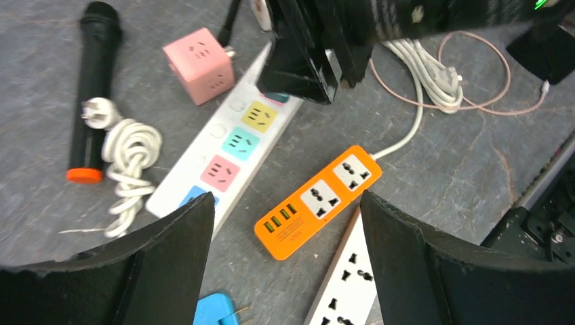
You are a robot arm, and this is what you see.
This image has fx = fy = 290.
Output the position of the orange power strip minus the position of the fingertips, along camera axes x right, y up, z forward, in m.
(0.002, -0.045, 0.164)
